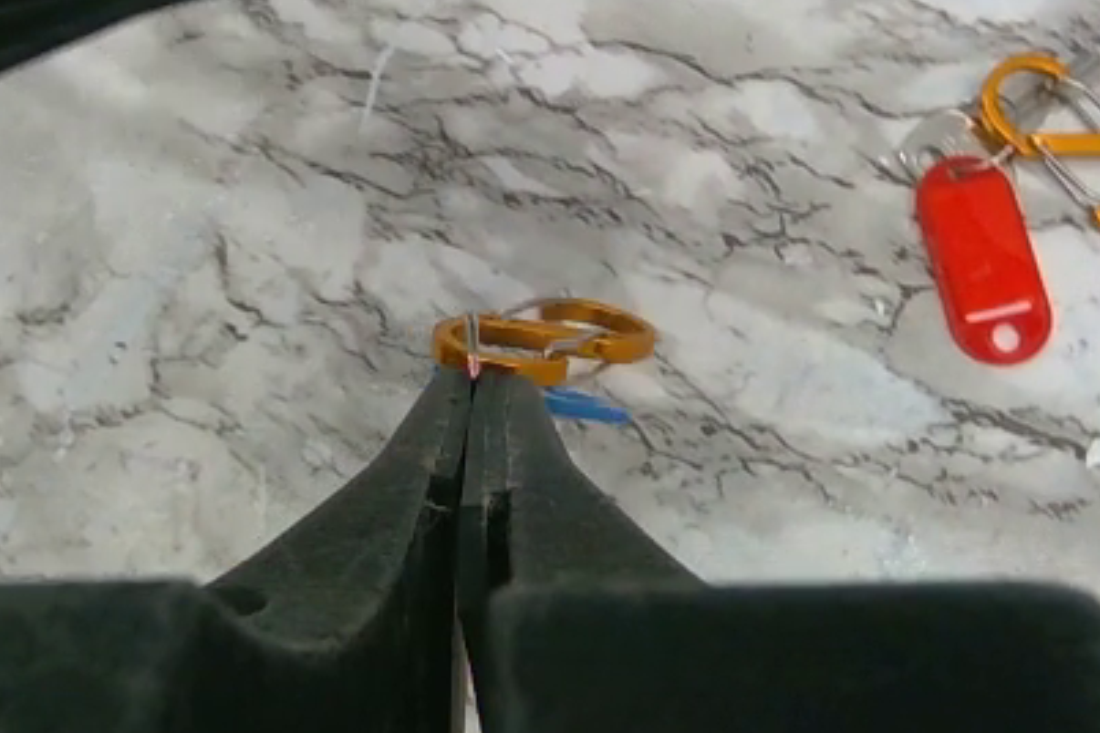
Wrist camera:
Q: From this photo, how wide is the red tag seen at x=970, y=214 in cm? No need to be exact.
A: 2
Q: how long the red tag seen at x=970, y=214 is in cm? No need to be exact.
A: 5
